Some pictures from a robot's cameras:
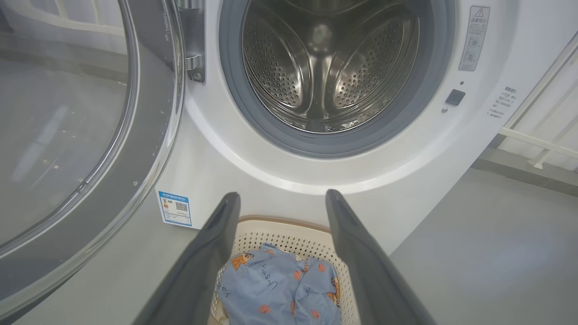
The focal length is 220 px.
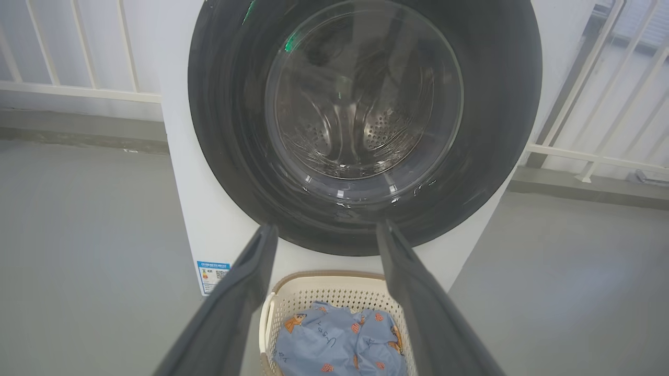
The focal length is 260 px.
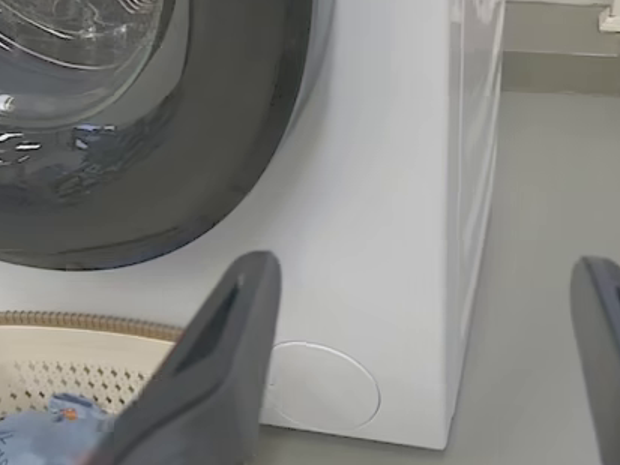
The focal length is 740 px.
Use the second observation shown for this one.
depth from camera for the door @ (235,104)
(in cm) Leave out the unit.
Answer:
35.1
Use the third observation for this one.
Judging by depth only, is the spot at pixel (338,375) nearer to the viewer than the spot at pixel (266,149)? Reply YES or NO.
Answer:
NO.
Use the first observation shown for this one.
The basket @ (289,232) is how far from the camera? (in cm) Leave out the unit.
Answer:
48.9
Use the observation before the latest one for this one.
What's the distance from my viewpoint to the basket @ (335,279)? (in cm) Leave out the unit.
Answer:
53.8
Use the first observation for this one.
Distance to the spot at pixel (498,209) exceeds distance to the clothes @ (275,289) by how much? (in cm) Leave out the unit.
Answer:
53.0
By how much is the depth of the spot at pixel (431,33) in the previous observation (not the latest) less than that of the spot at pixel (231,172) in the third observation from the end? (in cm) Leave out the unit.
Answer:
8.2
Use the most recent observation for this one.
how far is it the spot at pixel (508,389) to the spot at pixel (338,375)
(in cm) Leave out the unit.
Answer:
18.2
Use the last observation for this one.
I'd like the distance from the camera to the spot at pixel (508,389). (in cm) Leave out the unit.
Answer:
66.6
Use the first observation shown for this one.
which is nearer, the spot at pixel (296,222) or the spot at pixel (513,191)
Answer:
spot at pixel (296,222)
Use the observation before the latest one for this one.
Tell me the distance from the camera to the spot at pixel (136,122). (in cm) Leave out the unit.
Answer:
117.7
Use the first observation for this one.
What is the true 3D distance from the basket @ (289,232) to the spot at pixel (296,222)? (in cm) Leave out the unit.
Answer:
3.0
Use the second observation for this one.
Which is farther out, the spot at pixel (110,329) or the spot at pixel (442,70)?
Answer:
spot at pixel (110,329)
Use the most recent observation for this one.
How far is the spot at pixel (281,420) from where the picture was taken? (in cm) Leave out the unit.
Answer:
62.9
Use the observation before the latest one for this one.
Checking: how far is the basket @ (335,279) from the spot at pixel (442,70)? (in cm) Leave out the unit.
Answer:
42.8
